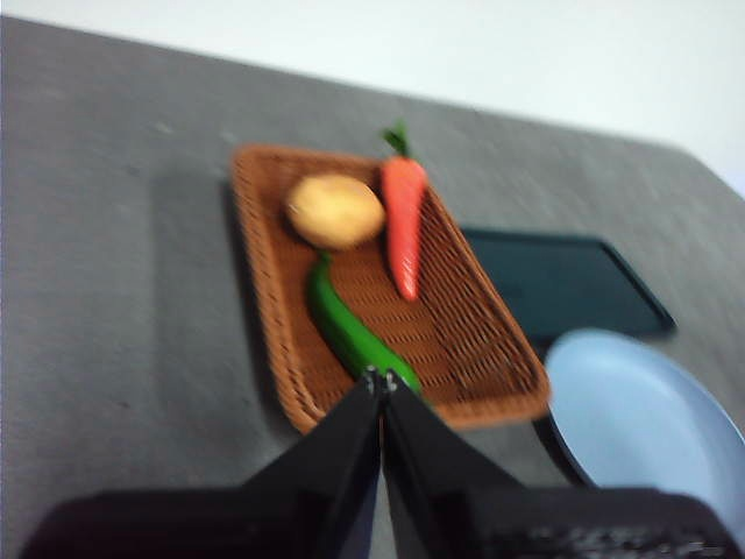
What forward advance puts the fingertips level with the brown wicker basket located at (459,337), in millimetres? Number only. 277
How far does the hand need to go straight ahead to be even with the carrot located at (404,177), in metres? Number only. 0.382
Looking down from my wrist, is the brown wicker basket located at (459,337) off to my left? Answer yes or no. No
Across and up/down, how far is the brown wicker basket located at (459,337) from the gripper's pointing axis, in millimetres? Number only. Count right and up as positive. (61, -120)
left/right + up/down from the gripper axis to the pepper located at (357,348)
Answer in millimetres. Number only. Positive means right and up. (-17, -101)
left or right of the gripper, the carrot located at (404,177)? right
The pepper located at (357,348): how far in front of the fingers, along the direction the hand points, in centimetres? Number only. 22.0
